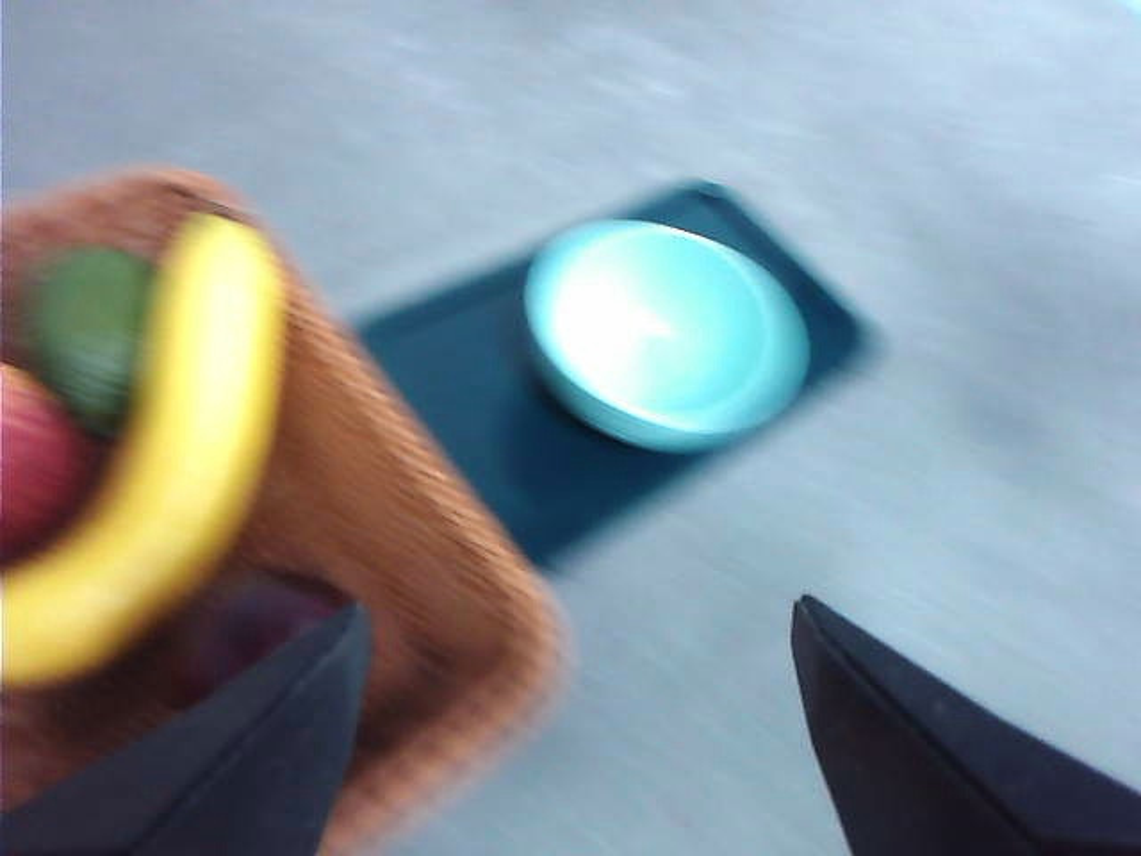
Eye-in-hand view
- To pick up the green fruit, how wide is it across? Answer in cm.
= 4.4
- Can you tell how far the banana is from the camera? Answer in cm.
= 29.5
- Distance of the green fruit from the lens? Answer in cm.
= 30.9
